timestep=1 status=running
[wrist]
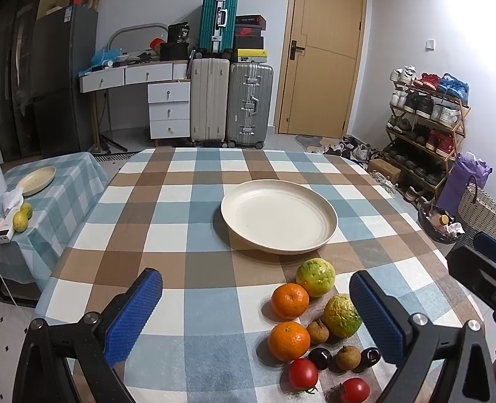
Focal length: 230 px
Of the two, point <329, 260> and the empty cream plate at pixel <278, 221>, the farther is the empty cream plate at pixel <278, 221>.
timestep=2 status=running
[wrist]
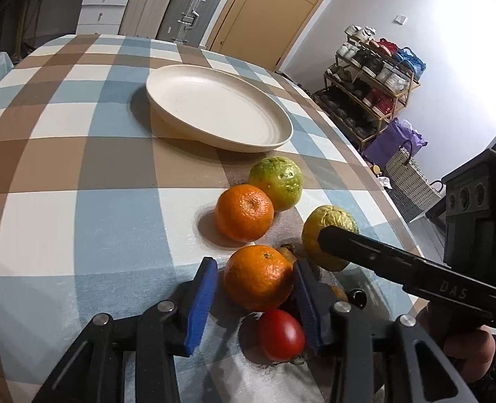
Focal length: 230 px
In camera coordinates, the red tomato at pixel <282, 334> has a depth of 4.3 inches.
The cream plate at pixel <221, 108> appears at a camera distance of 11.2 inches.
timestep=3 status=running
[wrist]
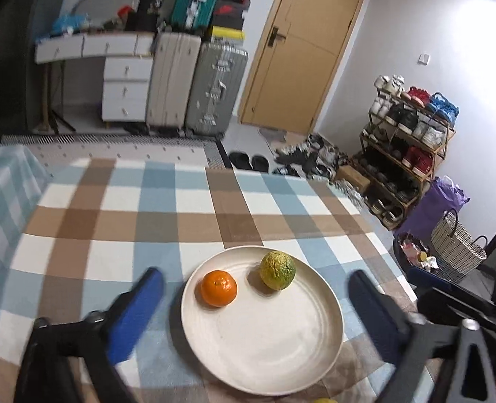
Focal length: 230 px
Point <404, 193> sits 50.7 inches from the camera.
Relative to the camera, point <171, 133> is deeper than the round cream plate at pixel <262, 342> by 52.7 inches.
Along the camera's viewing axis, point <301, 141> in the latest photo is 89.6 inches out.
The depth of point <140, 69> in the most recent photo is 46.5 inches.
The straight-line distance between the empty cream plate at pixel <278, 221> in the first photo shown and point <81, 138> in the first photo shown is 81.5 inches.
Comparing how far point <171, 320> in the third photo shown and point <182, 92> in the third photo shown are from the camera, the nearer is point <171, 320> in the third photo shown.
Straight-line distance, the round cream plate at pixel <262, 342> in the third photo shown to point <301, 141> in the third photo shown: 89.6 inches.
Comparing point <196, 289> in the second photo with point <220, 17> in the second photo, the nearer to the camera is point <196, 289> in the second photo.
